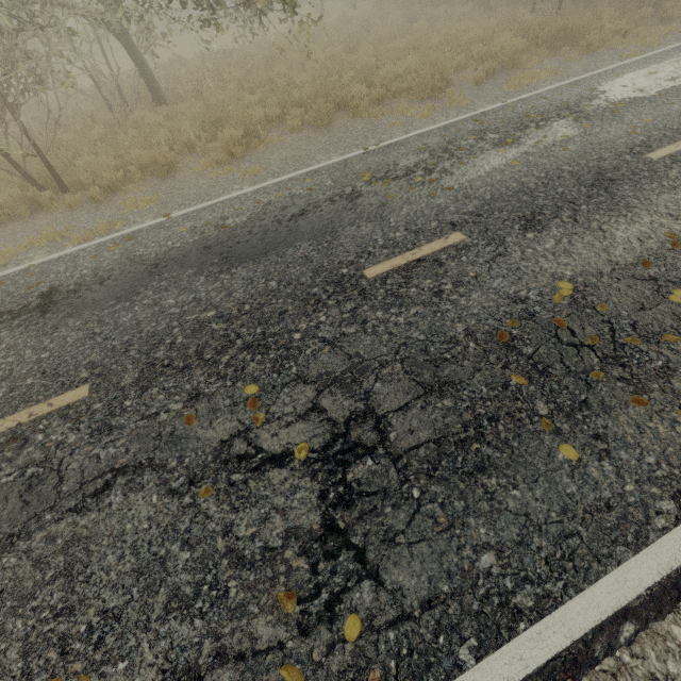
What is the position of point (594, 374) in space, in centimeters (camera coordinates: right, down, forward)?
(238, 31, 320)

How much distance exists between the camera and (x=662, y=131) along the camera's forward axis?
5758 millimetres

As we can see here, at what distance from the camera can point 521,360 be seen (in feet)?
11.1

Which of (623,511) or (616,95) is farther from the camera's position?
(616,95)

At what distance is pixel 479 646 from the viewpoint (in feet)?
7.21

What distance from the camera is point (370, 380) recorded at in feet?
11.3

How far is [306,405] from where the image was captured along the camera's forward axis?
3336 millimetres

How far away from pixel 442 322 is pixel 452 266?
3.16 ft

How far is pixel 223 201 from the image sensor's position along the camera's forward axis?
6.41 meters

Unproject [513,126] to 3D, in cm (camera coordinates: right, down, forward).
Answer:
(342, -424, 673)

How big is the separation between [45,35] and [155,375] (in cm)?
836

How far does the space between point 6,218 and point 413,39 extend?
13.3m

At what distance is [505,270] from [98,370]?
4.98m

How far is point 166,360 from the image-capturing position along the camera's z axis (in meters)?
3.92

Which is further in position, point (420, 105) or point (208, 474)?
point (420, 105)

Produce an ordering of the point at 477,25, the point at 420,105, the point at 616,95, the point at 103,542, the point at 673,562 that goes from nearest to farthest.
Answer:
1. the point at 673,562
2. the point at 103,542
3. the point at 616,95
4. the point at 420,105
5. the point at 477,25

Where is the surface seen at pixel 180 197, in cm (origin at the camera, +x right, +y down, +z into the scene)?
(-335, -300, 713)

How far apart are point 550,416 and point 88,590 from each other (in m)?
4.00

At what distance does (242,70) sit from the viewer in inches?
460

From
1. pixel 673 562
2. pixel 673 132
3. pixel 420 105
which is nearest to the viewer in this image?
pixel 673 562

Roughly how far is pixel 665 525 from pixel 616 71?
10201mm

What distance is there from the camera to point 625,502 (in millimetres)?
2576
